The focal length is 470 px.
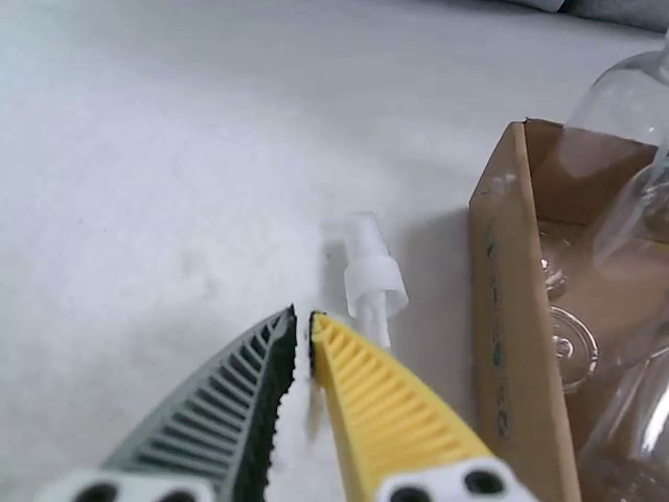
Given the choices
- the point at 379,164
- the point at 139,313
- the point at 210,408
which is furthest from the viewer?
the point at 379,164

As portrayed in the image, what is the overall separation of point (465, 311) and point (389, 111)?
13.6 centimetres

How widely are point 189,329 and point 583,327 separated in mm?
162

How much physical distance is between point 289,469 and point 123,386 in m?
0.06

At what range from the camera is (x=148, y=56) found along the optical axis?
11.21 inches

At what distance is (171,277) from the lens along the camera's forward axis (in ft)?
0.64

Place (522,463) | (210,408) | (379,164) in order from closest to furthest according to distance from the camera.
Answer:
(210,408) < (522,463) < (379,164)

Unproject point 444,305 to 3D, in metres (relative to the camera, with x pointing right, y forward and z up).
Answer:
(0.047, 0.201, -0.023)

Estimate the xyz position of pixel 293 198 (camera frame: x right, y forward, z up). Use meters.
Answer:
(-0.020, 0.228, 0.026)

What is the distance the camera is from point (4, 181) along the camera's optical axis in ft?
0.70

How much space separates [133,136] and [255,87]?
78mm

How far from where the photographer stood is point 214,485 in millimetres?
76

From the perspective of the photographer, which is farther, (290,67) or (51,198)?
(290,67)

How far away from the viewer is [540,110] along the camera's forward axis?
0.30 m

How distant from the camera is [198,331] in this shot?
0.18 m

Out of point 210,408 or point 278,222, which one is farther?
point 278,222

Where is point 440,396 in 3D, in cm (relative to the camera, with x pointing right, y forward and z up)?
(3.9, 17.6, -5.4)

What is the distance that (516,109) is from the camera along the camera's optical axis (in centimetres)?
29.7

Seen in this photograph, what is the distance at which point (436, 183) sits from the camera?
0.25 meters

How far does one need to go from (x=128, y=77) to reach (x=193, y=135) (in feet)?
0.20

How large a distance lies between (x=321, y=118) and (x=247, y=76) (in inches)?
2.21

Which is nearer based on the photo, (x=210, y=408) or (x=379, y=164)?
(x=210, y=408)

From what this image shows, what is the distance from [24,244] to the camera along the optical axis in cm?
19.4
